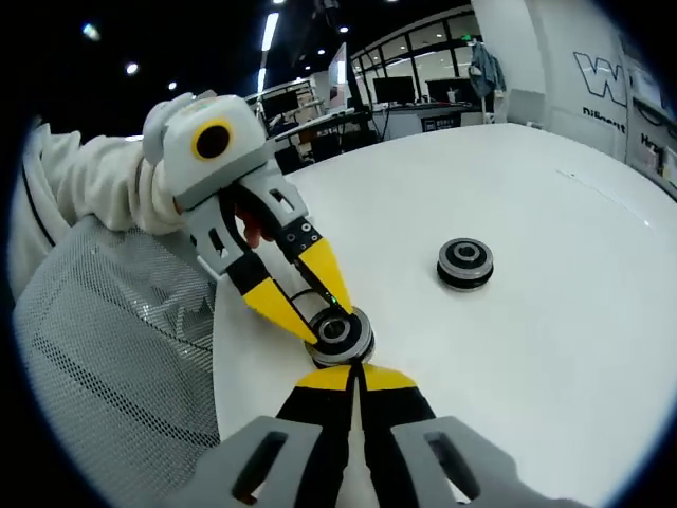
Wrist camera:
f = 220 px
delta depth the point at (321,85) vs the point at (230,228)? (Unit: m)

It's 4.034 m farther away.

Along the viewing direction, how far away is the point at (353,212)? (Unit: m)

Depth: 0.272 m.

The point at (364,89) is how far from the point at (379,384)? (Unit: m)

Roughly 5.458 m in a straight line.

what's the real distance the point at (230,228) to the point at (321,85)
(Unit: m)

Around 5.853 m.

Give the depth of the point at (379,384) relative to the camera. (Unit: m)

Roughly 0.082 m from the viewpoint.

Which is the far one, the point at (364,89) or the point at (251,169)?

I'd go with the point at (364,89).

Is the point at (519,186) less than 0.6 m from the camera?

yes

